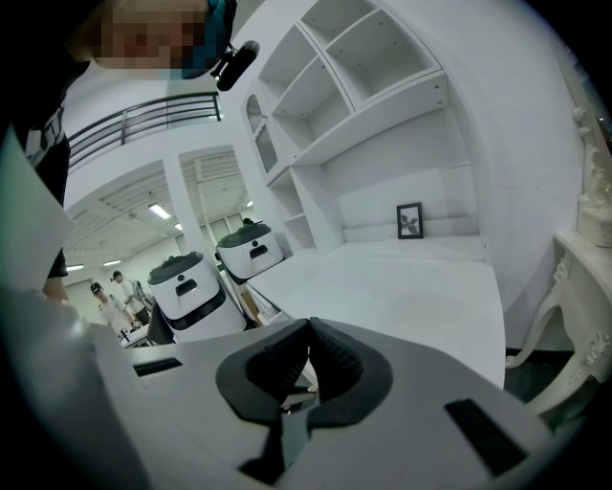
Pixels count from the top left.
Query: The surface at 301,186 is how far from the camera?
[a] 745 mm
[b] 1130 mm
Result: a
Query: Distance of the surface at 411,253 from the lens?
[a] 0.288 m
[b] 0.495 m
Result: b
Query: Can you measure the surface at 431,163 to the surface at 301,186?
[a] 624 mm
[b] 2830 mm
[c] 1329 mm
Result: a
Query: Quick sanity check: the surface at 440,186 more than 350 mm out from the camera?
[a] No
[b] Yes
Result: b
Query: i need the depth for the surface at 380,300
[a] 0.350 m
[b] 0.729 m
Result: a
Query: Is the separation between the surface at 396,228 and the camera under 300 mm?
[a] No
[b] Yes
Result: a
